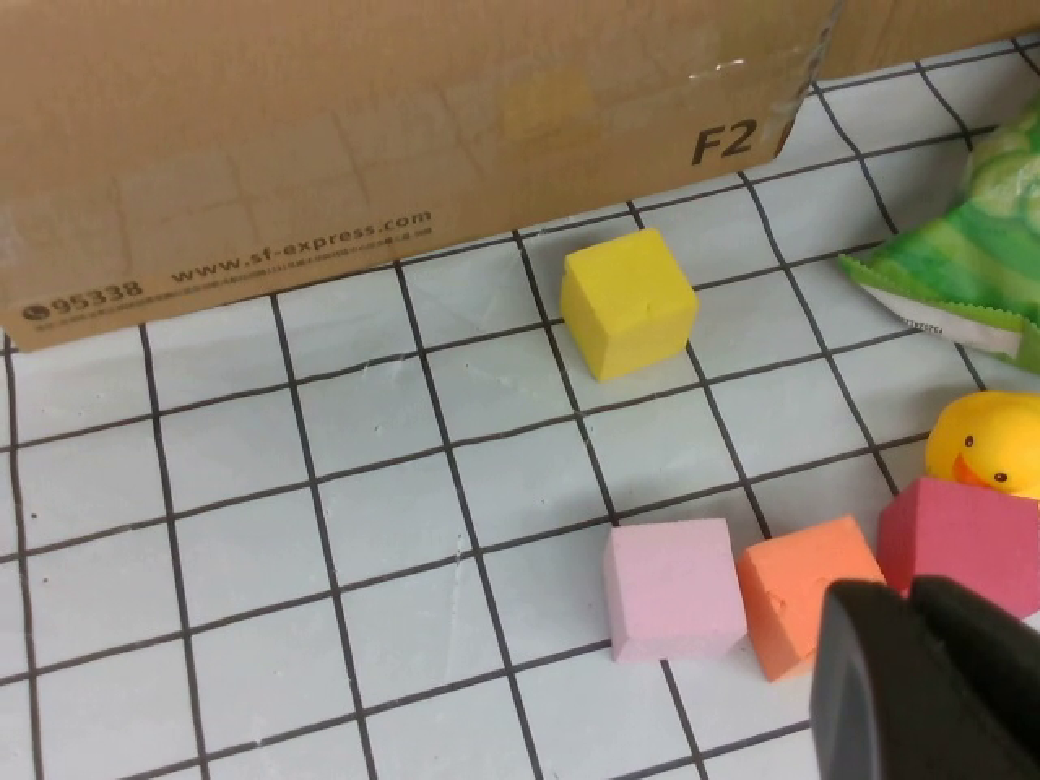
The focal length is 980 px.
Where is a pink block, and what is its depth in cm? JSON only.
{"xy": [673, 592], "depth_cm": 29.9}
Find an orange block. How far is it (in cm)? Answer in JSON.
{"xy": [785, 572], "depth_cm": 30.4}
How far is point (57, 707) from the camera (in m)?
0.317
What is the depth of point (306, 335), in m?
0.381
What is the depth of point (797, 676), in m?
0.326
